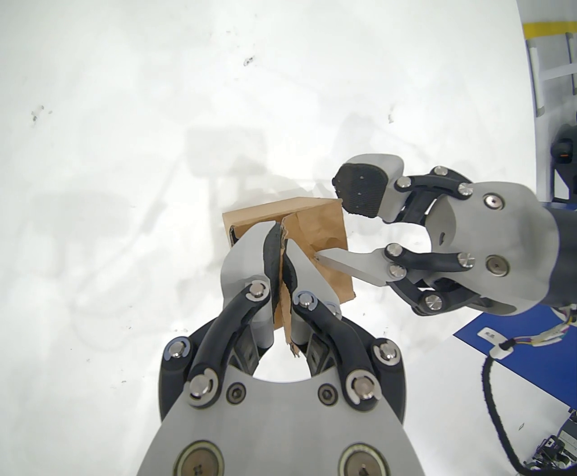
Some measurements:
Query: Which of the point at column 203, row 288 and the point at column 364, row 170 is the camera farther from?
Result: The point at column 203, row 288, by depth.
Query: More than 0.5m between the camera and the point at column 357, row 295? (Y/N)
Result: N
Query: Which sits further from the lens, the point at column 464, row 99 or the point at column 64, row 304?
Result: The point at column 464, row 99 is deeper.
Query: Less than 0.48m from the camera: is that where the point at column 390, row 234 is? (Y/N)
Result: Y
